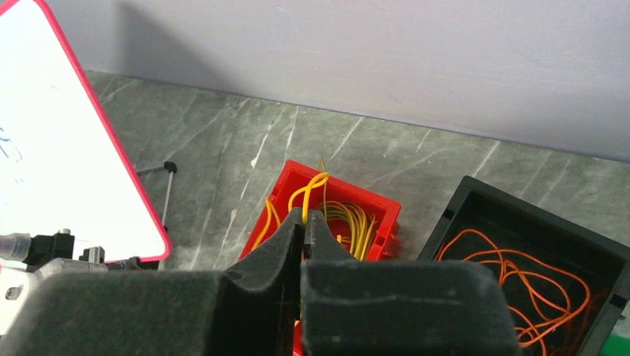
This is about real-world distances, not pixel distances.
**Question:** How far is it from the spot at pixel [550, 103] over to the spot at pixel [232, 240]?
**Answer:** That's roughly 0.360 m.

**Question:** Which is at less depth: the spot at pixel [550, 103] or the spot at pixel [101, 185]?
**Answer:** The spot at pixel [550, 103] sits closer.

**Question:** what depth is the spot at pixel [494, 101] at
**Answer:** Roughly 0.279 m from the viewpoint.

